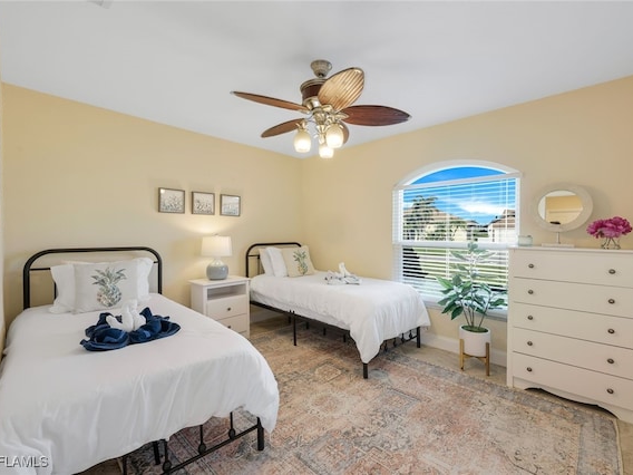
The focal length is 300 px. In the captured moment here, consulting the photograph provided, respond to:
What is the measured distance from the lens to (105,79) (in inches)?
100

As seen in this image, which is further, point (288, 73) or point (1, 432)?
point (288, 73)

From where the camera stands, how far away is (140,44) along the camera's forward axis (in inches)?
80.4

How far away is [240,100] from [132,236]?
1864 millimetres

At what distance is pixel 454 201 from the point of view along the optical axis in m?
3.37

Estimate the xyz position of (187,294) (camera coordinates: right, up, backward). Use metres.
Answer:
(-1.56, -0.70, -3.78)

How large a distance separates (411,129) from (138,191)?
3.18 metres

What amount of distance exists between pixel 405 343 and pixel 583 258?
1.95 m

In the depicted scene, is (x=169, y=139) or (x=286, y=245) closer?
(x=169, y=139)

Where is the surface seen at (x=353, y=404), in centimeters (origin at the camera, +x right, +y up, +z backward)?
(29, -127, -232)

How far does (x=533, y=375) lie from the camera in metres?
2.40

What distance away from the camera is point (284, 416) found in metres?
2.18

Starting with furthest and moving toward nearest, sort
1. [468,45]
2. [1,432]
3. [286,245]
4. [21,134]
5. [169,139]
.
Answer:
[286,245] → [169,139] → [21,134] → [468,45] → [1,432]

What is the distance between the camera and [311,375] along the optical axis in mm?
2785

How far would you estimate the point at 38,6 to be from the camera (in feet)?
5.68

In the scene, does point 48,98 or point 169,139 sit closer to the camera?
point 48,98

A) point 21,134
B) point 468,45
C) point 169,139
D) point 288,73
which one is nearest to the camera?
point 468,45

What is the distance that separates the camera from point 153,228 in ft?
11.5

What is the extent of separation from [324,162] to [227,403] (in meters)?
3.71

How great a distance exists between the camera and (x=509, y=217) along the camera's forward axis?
9.75ft

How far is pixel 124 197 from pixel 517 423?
402 cm

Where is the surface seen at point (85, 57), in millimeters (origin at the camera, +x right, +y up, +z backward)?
(-1632, 1274, -2223)

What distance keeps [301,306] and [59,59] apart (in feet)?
9.40
